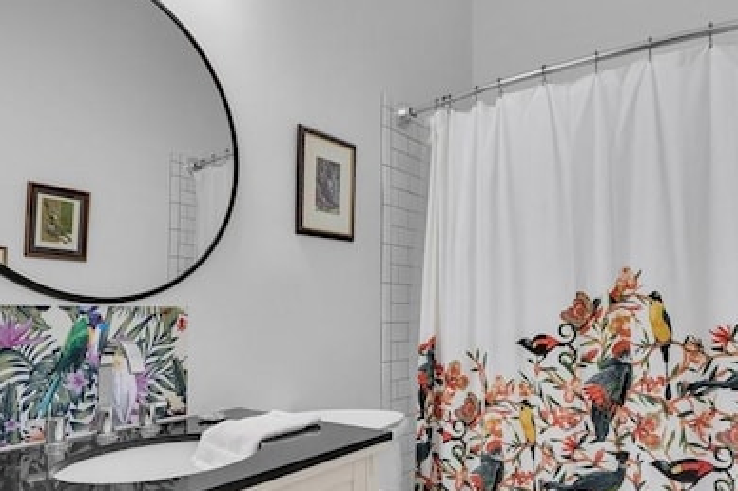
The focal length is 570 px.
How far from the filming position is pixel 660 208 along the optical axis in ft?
5.73

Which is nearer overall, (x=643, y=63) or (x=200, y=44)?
(x=200, y=44)

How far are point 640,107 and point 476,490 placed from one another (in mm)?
1333

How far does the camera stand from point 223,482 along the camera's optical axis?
0.85 meters

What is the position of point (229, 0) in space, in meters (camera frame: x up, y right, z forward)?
(0.65, -0.38, 1.61)

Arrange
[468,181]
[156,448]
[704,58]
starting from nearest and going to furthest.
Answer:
[156,448], [704,58], [468,181]

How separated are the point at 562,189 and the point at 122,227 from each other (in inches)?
52.6

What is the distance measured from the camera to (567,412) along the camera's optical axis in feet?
5.88

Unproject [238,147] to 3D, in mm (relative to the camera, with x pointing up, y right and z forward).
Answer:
(263, -359, 1601)

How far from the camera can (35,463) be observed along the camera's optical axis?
983 millimetres

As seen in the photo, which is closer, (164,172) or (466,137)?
(164,172)

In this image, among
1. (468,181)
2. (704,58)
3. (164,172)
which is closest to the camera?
(164,172)

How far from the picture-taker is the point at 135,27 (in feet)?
4.51

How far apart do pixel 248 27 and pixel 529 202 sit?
1.03 metres

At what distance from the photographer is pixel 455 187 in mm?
2109

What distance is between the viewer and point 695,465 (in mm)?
1602

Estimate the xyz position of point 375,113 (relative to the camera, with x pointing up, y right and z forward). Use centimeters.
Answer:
(47, 2, 213)

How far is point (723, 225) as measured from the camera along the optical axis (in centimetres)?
166

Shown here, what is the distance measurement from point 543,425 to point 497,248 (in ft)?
1.98

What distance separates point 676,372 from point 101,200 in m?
1.60

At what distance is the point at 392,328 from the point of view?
2.18m

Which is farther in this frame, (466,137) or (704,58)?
(466,137)

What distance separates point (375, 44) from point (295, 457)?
1.60 metres
